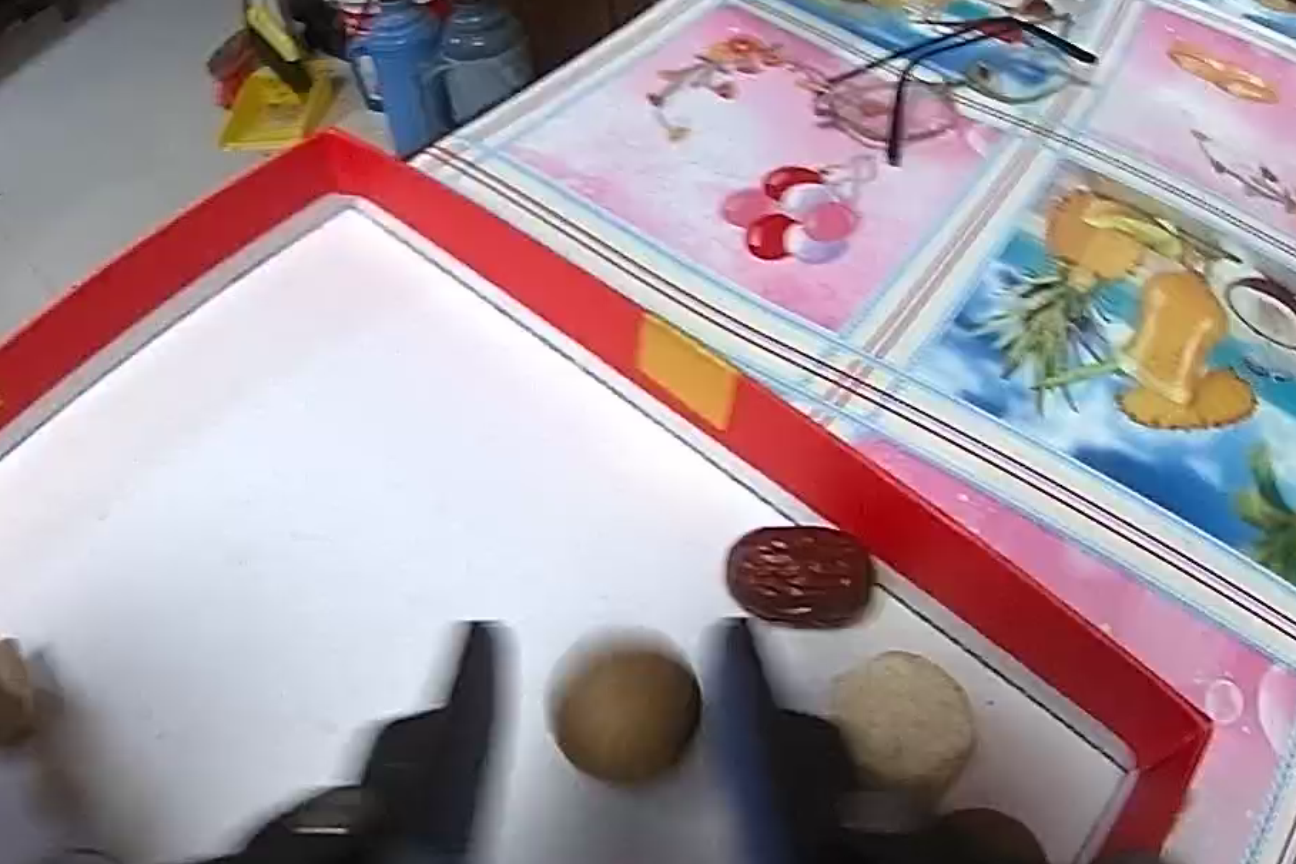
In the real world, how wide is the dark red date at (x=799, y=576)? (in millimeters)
about 19 millimeters
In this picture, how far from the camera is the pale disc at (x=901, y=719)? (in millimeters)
about 137 millimeters
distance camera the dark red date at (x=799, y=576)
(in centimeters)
about 15.7 centimeters
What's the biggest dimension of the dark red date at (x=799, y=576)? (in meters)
about 0.029 meters
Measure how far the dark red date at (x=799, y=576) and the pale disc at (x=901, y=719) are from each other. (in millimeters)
about 33 millimeters
